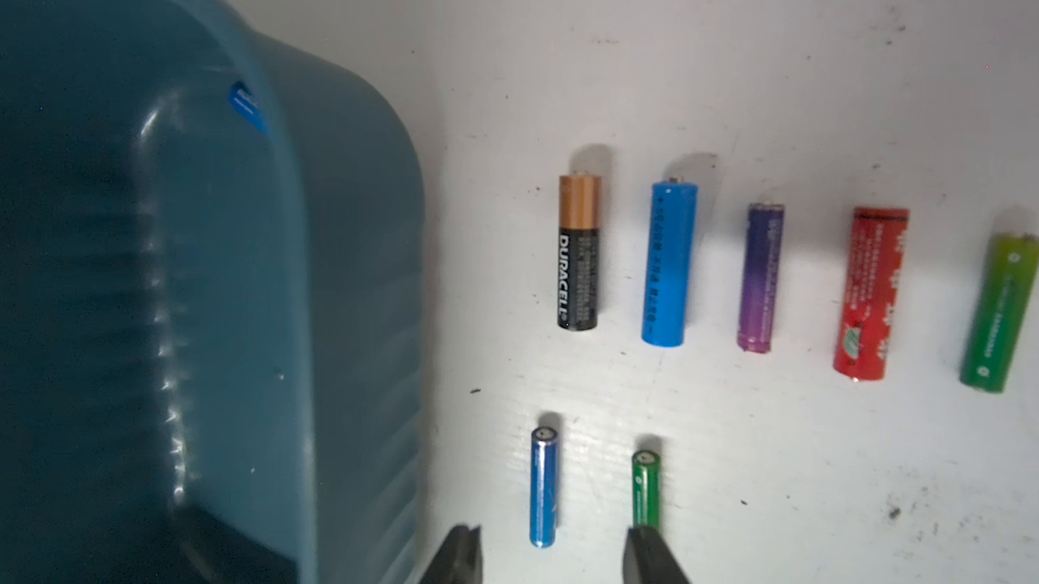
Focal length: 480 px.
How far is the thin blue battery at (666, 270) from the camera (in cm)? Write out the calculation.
Actual size: about 4.8 cm
Edge pixels: (660, 345), (675, 180)
Apparent size = sqrt((675 - 660)^2 + (345 - 180)^2) = 166 px
Distance from the camera = focal length * actual size / apparent size = 480 * 4.8 / 166 = 13.9 cm
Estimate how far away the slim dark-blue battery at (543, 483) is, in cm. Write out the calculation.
Actual size: about 4.5 cm
Edge pixels: (543, 547), (544, 425)
Apparent size = sqrt((544 - 543)^2 + (547 - 425)^2) = 122 px
Distance from the camera = focal length * actual size / apparent size = 480 * 4.5 / 122 = 17.7 cm
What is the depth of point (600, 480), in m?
0.18
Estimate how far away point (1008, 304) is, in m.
0.13
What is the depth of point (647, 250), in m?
0.15
